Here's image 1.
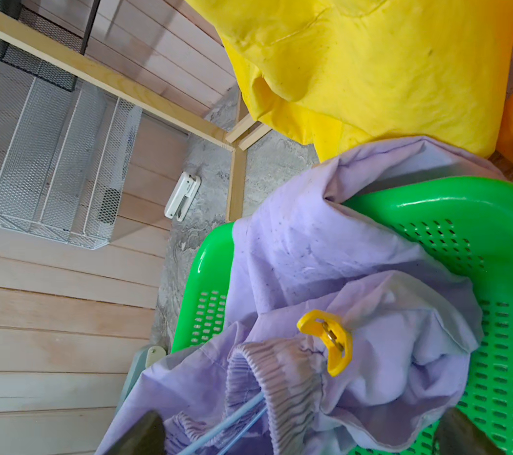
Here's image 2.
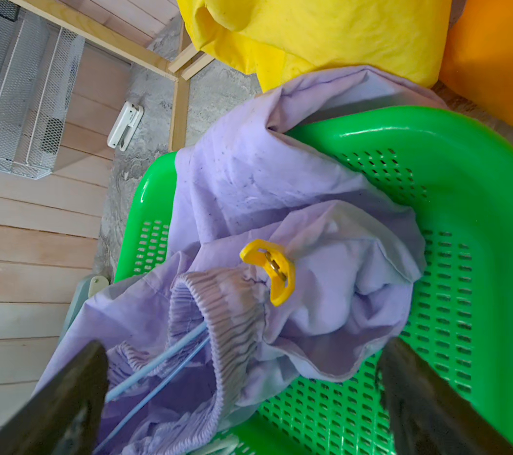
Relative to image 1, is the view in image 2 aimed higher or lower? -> lower
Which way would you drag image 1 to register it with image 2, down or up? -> up
